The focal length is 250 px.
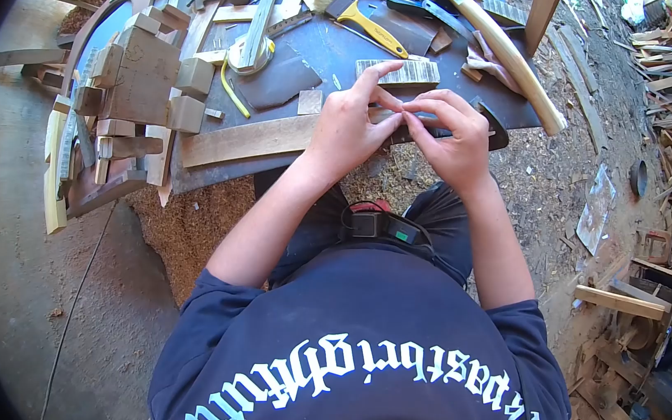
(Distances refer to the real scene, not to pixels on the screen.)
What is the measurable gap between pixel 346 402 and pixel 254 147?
1.041 ft

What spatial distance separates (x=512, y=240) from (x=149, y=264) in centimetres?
145.2

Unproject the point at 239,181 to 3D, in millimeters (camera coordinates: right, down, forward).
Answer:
(-414, -120, 1023)

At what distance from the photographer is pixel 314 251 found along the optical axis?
1.598ft

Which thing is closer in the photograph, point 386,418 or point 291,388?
point 386,418

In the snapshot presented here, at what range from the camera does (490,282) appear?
0.303 m

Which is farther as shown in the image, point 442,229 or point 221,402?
point 442,229

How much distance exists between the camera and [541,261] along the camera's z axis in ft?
3.579

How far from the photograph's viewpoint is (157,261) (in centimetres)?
107.0

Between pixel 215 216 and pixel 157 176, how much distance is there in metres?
0.772

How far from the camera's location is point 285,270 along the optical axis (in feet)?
1.609

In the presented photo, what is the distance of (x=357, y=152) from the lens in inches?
10.50

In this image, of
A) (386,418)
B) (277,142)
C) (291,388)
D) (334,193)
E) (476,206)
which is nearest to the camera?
(386,418)

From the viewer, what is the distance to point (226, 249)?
30.5 centimetres

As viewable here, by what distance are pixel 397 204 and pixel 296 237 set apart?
0.666 m

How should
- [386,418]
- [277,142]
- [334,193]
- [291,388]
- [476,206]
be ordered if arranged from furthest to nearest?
[334,193] > [277,142] > [476,206] > [291,388] > [386,418]

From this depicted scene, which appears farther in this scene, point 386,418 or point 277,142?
point 277,142

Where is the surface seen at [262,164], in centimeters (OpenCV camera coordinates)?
(-10.4, -6.5, 34.6)

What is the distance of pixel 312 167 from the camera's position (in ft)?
0.891

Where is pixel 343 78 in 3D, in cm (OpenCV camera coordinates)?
(0.8, -18.3, 31.8)

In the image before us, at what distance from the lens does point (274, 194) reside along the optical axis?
0.955 feet

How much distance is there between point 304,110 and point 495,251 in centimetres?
31.7

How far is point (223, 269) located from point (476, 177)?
12.88 inches
